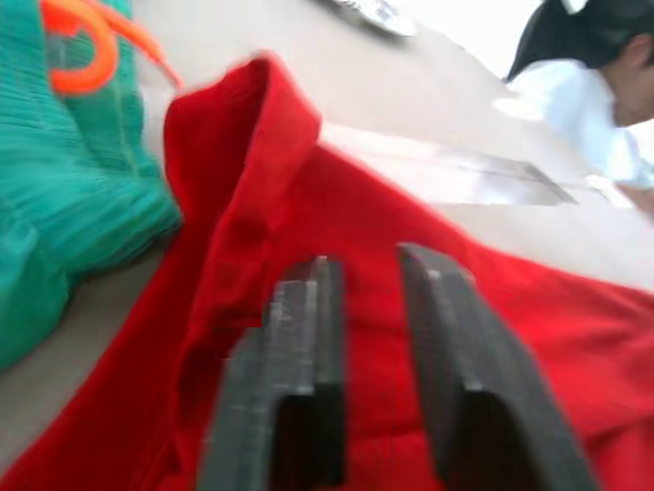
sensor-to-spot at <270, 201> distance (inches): 3.8
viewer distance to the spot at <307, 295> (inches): 2.9
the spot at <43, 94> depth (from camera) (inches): 3.7
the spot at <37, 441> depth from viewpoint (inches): 2.9
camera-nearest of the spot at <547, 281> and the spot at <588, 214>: spot at <547, 281>
